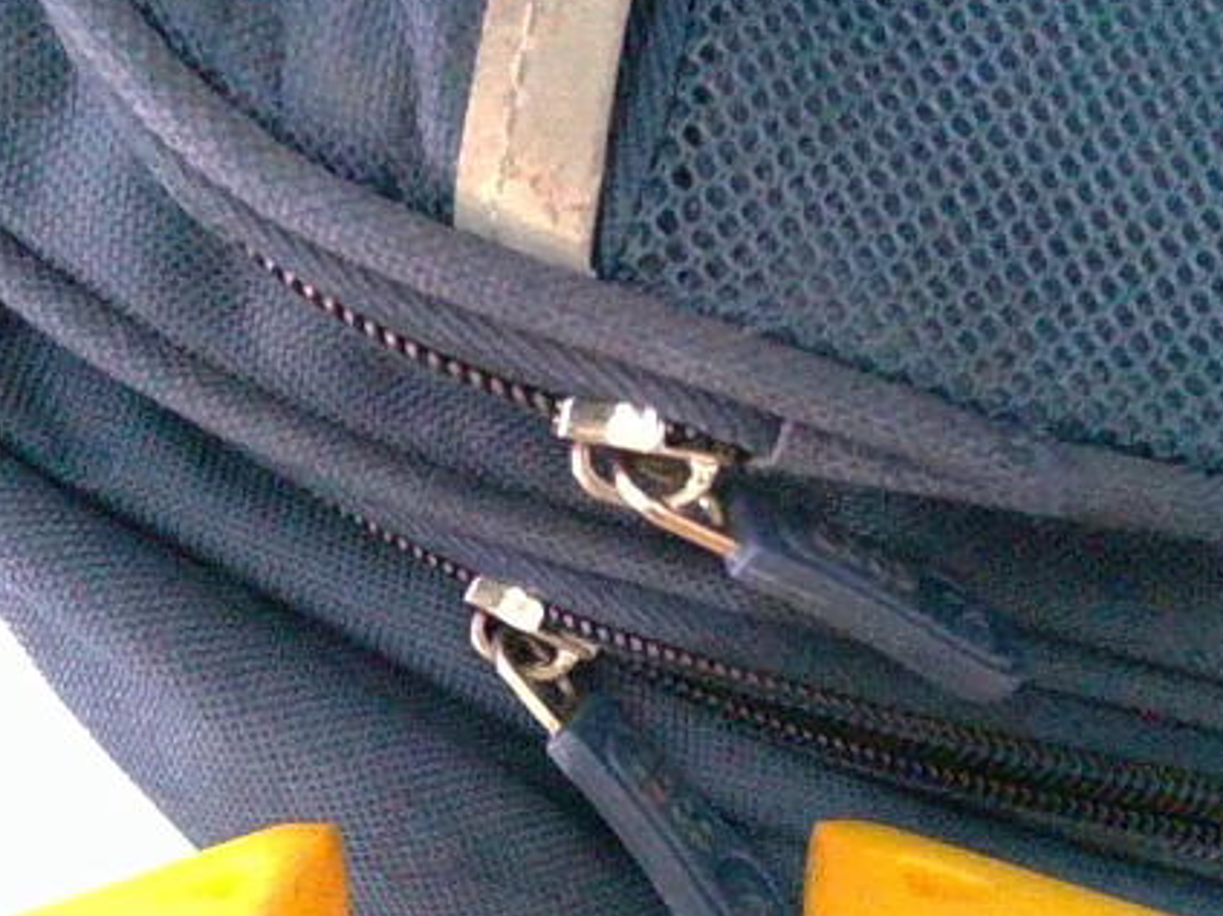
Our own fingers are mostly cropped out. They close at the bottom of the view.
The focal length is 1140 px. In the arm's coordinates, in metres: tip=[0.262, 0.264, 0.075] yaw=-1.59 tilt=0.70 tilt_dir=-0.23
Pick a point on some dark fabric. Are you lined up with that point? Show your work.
Dark fabric: at (1129, 174)
Spot straight below the gripper: (559, 868)
Gap right in the image ≈ 0.035 m
Gap up in the image ≈ 0.051 m
Image right, in the arm's axes = (cos(yaw), sin(yaw)) = (cos(-1.59), sin(-1.59)) = (-0.019, -1.000)
Image up, in the arm's axes = (-sin(yaw), cos(yaw)) = (1.000, -0.019)
Move = gap right × image right + gap up × image up = 0.035 × (-0.019, -1.000) + 0.051 × (1.000, -0.019) = (0.050, -0.036) m
Target = tip + move = (0.262, 0.264) + (0.050, -0.036) = (0.312, 0.228) m
Length of the move = √(0.050² + (-0.036)²) = 0.062 m
Lined up (within 0.02 m)? 0.062 ≥ 0.02, so no
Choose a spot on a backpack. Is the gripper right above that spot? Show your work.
Backpack: at (215, 160)
Spot straight below the gripper: (559, 868)
Gap right in the image ≈ -0.029 m
Gap up in the image ≈ 0.048 m
Image right, in the arm's axes = (cos(yaw), sin(yaw)) = (cos(-1.59), sin(-1.59)) = (-0.019, -1.000)
Image up, in the arm's axes = (-sin(yaw), cos(yaw)) = (1.000, -0.019)
Move = gap right × image right + gap up × image up = -0.029 × (-0.019, -1.000) + 0.048 × (1.000, -0.019) = (0.049, 0.028) m
Target = tip + move = (0.262, 0.264) + (0.049, 0.028) = (0.311, 0.292) m
Length of the move = √(0.049² + 0.028²) = 0.056 m
Lined up (within 0.02 m)? 0.056 ≥ 0.02, so no
